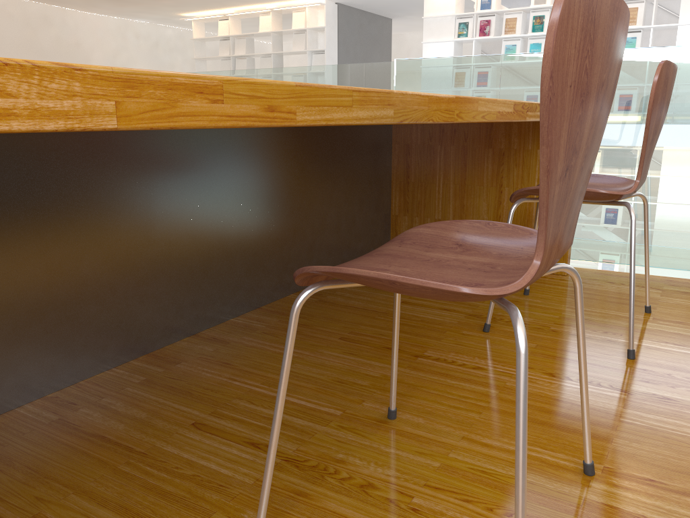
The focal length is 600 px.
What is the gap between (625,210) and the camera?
7.16 ft

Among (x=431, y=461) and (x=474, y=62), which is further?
(x=474, y=62)

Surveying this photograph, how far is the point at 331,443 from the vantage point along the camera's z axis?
3.51 feet

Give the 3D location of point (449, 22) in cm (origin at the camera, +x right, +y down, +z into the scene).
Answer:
(144, -326, 824)

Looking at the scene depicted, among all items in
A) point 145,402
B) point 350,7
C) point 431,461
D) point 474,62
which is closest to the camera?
point 431,461

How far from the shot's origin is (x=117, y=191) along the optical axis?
1345 millimetres

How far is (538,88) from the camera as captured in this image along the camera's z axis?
2.23 meters

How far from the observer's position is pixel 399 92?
2.92 ft

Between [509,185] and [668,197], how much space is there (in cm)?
55

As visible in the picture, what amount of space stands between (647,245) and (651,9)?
8817 mm

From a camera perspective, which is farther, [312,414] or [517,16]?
[517,16]

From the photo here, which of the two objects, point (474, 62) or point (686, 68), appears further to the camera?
point (474, 62)

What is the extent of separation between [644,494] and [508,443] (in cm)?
23

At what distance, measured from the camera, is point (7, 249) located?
3.77 ft

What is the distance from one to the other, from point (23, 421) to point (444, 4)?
8285 millimetres

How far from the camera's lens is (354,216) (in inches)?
89.1

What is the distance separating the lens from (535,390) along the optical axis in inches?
50.2

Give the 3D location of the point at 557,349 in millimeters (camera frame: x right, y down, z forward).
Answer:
(535, 227, 1505)

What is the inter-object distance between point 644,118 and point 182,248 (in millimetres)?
1638

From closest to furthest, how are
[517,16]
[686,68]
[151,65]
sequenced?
[686,68]
[517,16]
[151,65]

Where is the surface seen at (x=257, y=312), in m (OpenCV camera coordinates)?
(-0.26, 0.16, 1.79)

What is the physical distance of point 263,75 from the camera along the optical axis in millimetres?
8710

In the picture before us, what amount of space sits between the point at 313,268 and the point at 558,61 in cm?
35
